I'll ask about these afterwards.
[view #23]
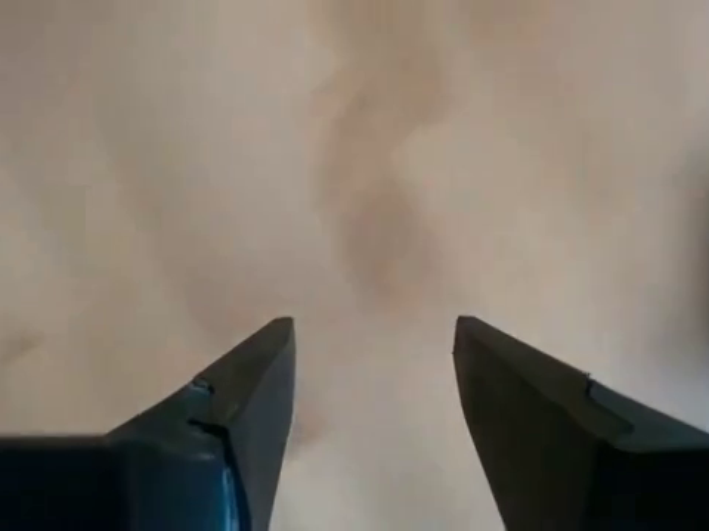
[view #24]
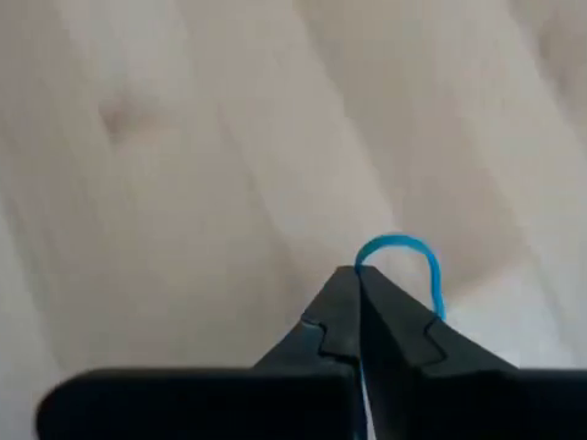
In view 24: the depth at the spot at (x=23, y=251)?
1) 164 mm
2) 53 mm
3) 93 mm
1)
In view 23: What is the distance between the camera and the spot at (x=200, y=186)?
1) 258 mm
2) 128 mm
1)
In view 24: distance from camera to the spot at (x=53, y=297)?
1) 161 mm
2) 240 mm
1)
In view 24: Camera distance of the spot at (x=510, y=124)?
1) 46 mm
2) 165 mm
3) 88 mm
2)
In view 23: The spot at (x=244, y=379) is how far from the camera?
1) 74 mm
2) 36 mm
1)
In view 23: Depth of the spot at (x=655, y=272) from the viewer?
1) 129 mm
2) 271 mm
2)
